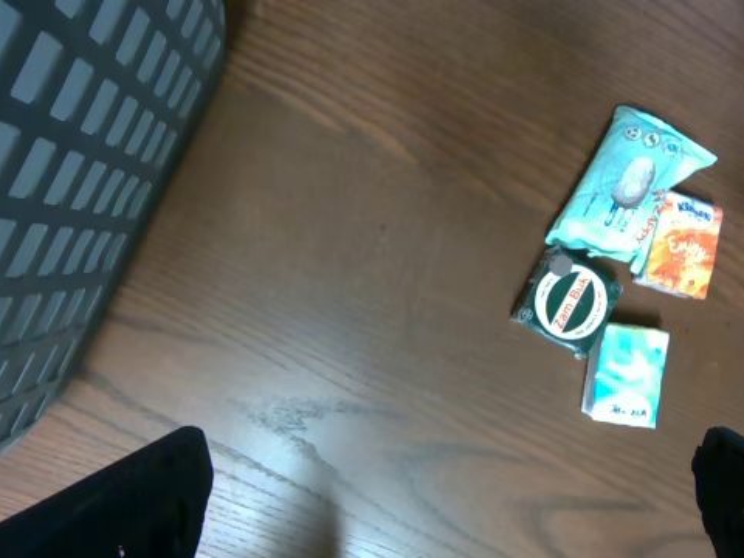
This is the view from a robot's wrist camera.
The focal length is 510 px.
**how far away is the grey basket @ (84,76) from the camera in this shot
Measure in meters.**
Depth: 0.213m.

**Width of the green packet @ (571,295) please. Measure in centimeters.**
Something like 6.7cm.

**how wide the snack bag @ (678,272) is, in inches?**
2.0in, roughly.

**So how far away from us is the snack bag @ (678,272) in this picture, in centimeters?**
Approximately 38.1cm.

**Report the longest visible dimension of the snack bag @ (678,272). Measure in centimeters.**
It comes to about 7.5cm.

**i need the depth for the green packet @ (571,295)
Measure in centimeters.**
It's 37.8cm away.

